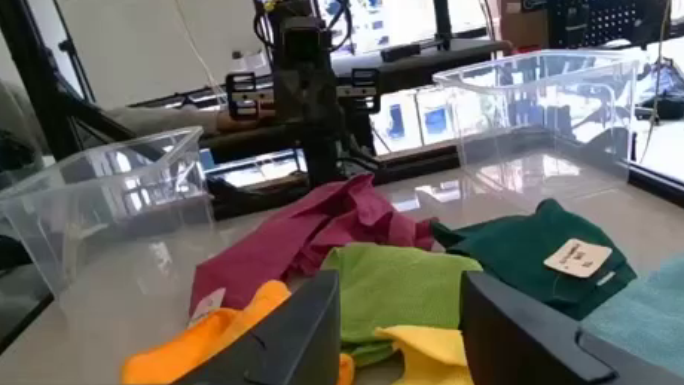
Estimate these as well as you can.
Sorting detections by x descending, would the cloth at (510, 243) come after or before an object sitting exactly at the image centre?
before

Say someone nudges the cloth at (510, 243) straight away from the middle of the picture. Would it slide right or left?
right

